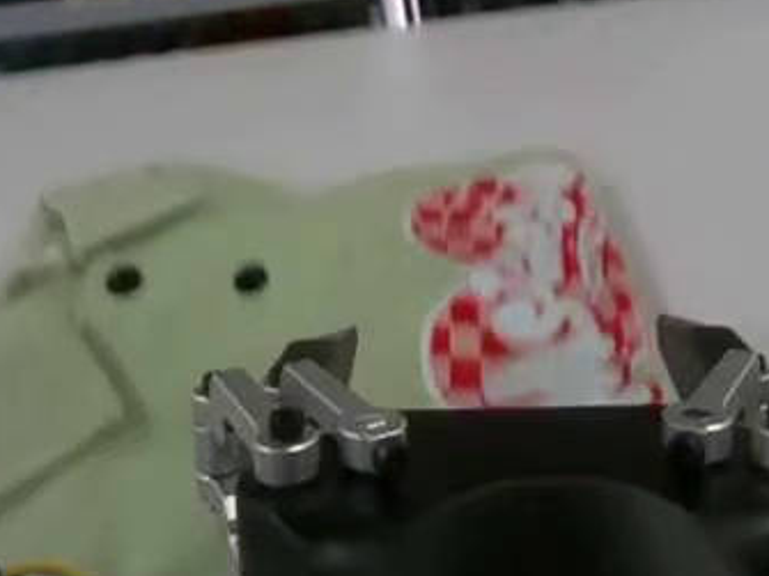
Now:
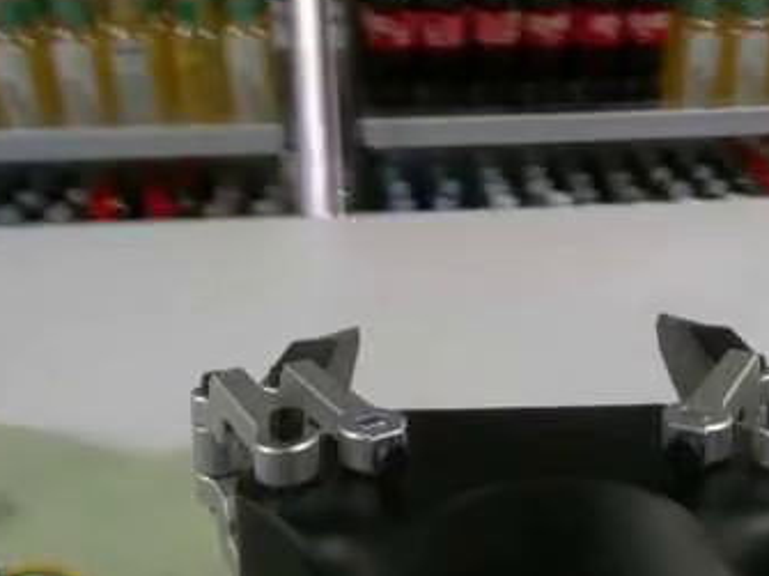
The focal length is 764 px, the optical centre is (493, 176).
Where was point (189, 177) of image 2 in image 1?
[280, 28]
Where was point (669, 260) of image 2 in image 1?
[740, 35]
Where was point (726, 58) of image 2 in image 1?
out of view
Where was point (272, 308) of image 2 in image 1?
[372, 102]
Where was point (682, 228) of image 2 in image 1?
[755, 7]
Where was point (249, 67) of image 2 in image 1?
out of view
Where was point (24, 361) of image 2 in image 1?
[172, 157]
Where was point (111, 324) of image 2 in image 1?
[237, 125]
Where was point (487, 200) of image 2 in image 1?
hidden
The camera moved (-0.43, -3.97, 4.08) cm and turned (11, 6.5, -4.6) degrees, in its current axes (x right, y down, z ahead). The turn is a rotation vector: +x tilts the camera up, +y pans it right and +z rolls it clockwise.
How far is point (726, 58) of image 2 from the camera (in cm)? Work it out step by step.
In image 1: out of view, so can't triangulate
Estimated depth ≈ 107.7 cm
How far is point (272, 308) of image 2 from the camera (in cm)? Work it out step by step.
In image 1: (372, 102)
Lens distortion: small
With the camera's turn undone = (372, 102) rotated by (-11, -6.5, 4.6) degrees = (282, 236)
Disparity in y = 236 − 308 = -72 px
Pixels from centre = 236 − 176 = 60 px
Depth = (focal length × move down − pixels from centre × move ahead) / disparity = (764 × (-3.97) − 60 × 4.08) / (-72) = (-3033.08 − 244.8) / (-72) = -3277.88 / (-72) = 45.5 cm
